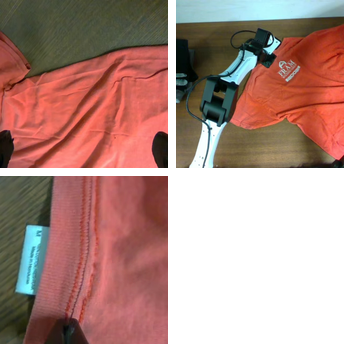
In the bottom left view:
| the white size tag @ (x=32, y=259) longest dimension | 3.7 centimetres |
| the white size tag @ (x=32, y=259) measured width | 1.2 centimetres |
